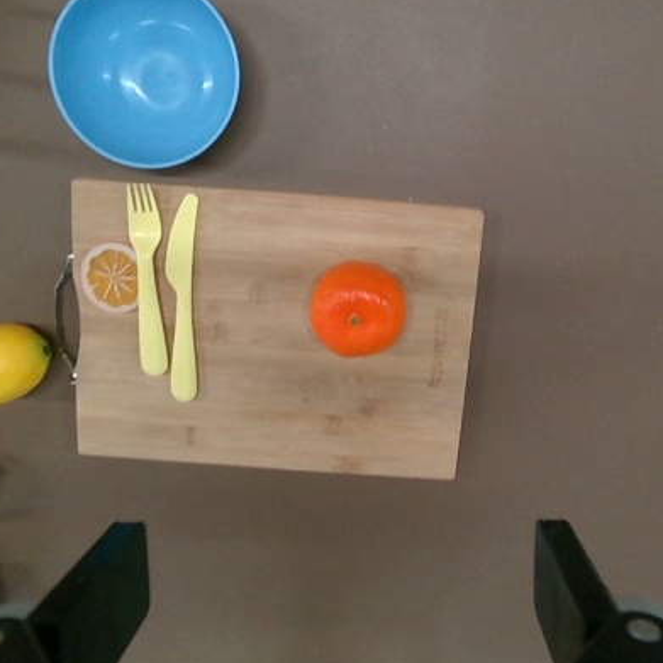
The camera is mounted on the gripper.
> Splitting the image with a vertical line between the orange at (358, 302) and the pale yellow plastic knife at (182, 236), is the pale yellow plastic knife at (182, 236) in the left or right part?
left
> A curtain drawn sideways across the camera's view hides the pale yellow plastic knife at (182, 236) sooner than the orange at (358, 302). Was it drawn from the right or left?
left
